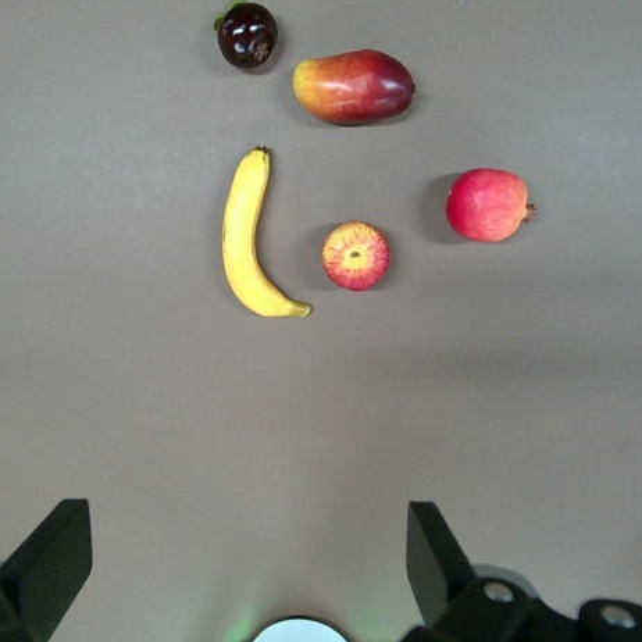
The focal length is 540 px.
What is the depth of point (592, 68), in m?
0.553
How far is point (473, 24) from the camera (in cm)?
55.3
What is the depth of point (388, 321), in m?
0.629
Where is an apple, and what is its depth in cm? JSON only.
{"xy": [356, 253], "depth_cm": 55.3}
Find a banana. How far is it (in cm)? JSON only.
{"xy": [254, 291], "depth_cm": 60.3}
